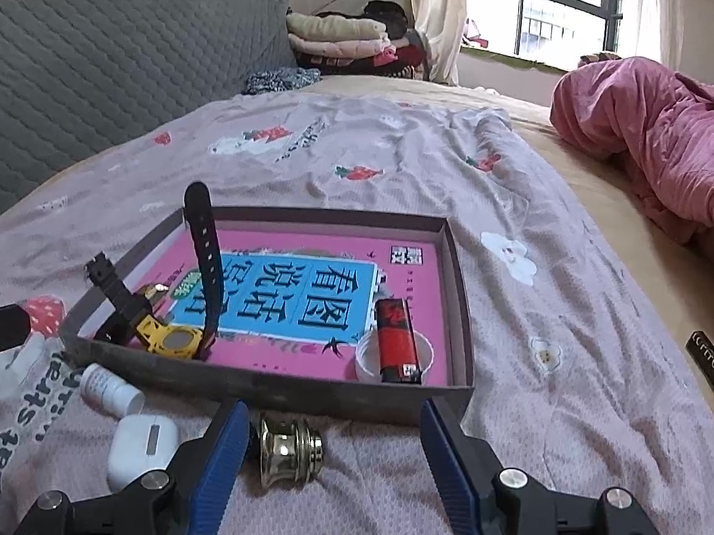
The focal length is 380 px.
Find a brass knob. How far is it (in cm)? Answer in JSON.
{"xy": [288, 449], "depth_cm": 19.0}
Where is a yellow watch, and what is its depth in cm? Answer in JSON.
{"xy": [171, 338], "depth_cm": 25.3}
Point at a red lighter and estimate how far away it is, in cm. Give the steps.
Location: (396, 341)
Endpoints: (378, 342), (415, 339)
Apparent size = sqrt((415 - 378)**2 + (342 - 339)**2) = 37 px
Real size ~ 2.3 cm
Distance from the camera = focal length * real size / apparent size = 380 * 2.3 / 37 = 23.6 cm
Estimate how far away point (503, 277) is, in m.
0.329
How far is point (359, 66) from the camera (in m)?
1.635
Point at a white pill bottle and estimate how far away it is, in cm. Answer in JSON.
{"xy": [109, 388], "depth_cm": 22.3}
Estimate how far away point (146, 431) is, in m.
0.207
